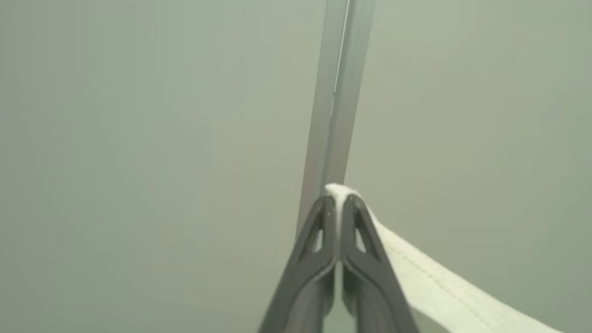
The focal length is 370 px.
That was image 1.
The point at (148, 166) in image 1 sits 53.2 cm from the camera.
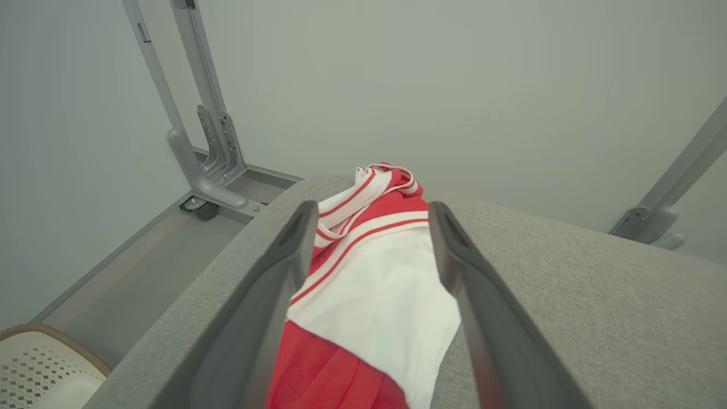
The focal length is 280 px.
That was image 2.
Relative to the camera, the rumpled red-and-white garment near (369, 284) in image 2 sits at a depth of 19.7 cm.
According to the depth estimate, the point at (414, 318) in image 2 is 19.2 cm from the camera.
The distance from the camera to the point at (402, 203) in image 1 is 65.5 cm.
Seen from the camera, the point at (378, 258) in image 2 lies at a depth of 21.1 cm.
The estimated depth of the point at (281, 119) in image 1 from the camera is 56.7 cm.
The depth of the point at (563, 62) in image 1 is 66.1 cm.
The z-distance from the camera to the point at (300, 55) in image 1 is 55.2 cm.
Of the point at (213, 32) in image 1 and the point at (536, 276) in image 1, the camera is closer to the point at (213, 32) in image 1.
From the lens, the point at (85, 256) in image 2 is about 53.1 cm away.
